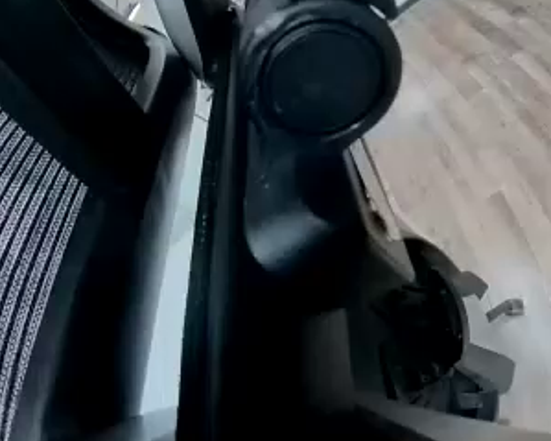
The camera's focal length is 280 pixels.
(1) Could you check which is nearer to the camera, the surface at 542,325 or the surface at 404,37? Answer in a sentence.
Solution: I'd say the surface at 542,325.
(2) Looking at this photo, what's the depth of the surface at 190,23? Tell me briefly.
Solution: Depth: 14.8 centimetres.
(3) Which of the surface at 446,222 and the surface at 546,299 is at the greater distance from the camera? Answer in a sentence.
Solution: That would be the surface at 446,222.
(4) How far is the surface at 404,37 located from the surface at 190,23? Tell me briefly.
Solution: Close to 166.9 centimetres.
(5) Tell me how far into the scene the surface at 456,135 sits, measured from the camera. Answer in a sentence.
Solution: The depth is 92.3 centimetres.
